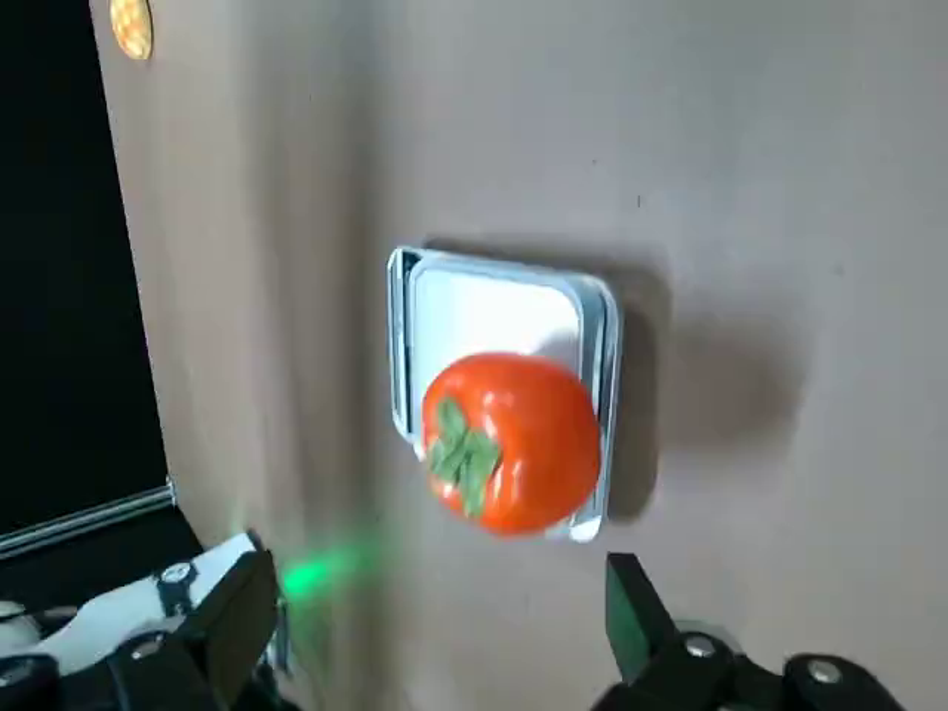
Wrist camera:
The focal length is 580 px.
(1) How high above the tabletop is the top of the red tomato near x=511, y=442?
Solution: The top of the red tomato near x=511, y=442 is 10.5 cm above the tabletop.
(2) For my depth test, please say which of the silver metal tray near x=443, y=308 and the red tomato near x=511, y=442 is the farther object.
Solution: Checking the silver metal tray near x=443, y=308 against the red tomato near x=511, y=442, the farther from the camera turns out to be the silver metal tray.
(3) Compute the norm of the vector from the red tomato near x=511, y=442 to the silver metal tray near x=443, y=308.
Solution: The Euclidean distance from the red tomato near x=511, y=442 to the silver metal tray near x=443, y=308 measures 14.0 cm.
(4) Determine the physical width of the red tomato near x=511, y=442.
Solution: The span of the red tomato near x=511, y=442 from edge to edge is 8.0 cm.
